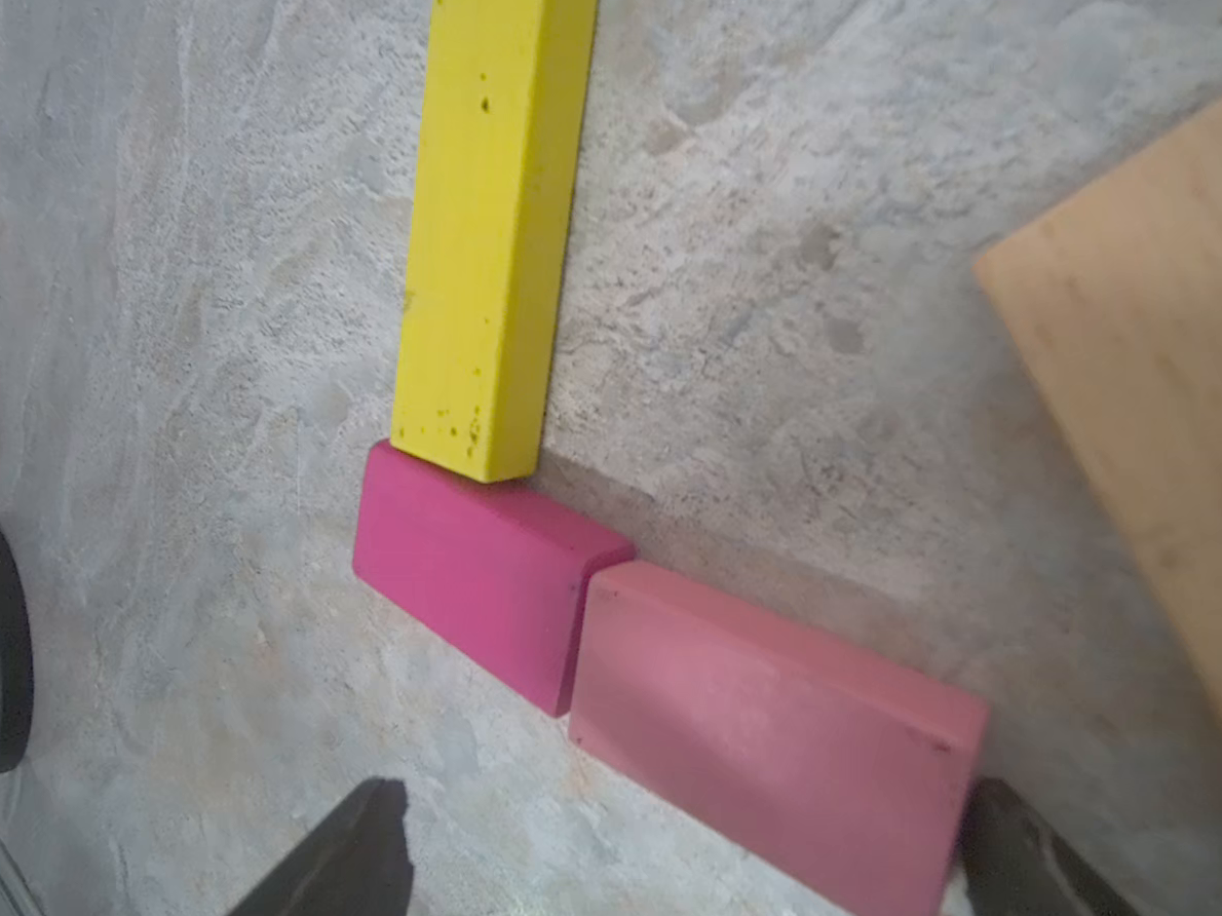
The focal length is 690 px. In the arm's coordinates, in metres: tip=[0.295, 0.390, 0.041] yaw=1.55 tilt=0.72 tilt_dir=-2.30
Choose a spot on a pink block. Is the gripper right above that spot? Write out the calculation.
Pink block: pixel (776, 754)
Spot straight below the gripper: (717, 775)
Gap right in the picture ≈ 0.009 m
Gap up in the picture ≈ 0.006 m
Picture right, in the arm's axes = (cos(yaw), sin(yaw)) = (cos(1.55), sin(1.55)) = (0.021, 1.000)
Picture up, in the arm's axes = (-sin(yaw), cos(yaw)) = (-1.000, 0.021)
Move = gap right · picture right + gap up · picture up = 0.009 · (0.021, 1.000) + 0.006 · (-1.000, 0.021) = (-0.006, 0.009) m
New position = tip + move = (0.295, 0.390) + (-0.006, 0.009) = (0.289, 0.399) m
Distance to move = √((-0.006)² + 0.009²) = 0.011 m
Lined up (within 0.02 m)? 0.011 < 0.02, so yes
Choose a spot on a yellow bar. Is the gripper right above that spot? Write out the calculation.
Yellow bar: pixel (489, 210)
Spot straight below the gripper: (717, 775)
Gap right in the picture ≈ -0.047 m
Gap up in the picture ≈ 0.084 m
Picture right, in the arm's axes = (cos(yaw), sin(yaw)) = (cos(1.55), sin(1.55)) = (0.021, 1.000)
Picture up, in the arm's axes = (-sin(yaw), cos(yaw)) = (-1.000, 0.021)
Move = gap right · picture right + gap up · picture up = -0.047 · (0.021, 1.000) + 0.084 · (-1.000, 0.021) = (-0.085, -0.045) m
New position = tip + move = (0.295, 0.390) + (-0.085, -0.045) = (0.210, 0.345) m
Distance to move = √((-0.085)² + (-0.045)²) = 0.096 m
Lined up (within 0.02 m)? 0.096 ≥ 0.02, so no
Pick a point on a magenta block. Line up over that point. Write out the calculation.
Magenta block: pixel (468, 574)
Spot straight below the gripper: (717, 775)
Gap right in the picture ≈ -0.053 m
Gap up in the picture ≈ 0.022 m
Picture right, in the arm's axes = (cos(yaw), sin(yaw)) = (cos(1.55), sin(1.55)) = (0.021, 1.000)
Picture up, in the arm's axes = (-sin(yaw), cos(yaw)) = (-1.000, 0.021)
Move = gap right · picture right + gap up · picture up = -0.053 · (0.021, 1.000) + 0.022 · (-1.000, 0.021) = (-0.023, -0.053) m
New position = tip + move = (0.295, 0.390) + (-0.023, -0.053) = (0.272, 0.337) m
Distance to move = √((-0.023)² + (-0.053)²) = 0.058 m
Lined up to begin with (within 0.02 m)? 0.058 ≥ 0.02, so no
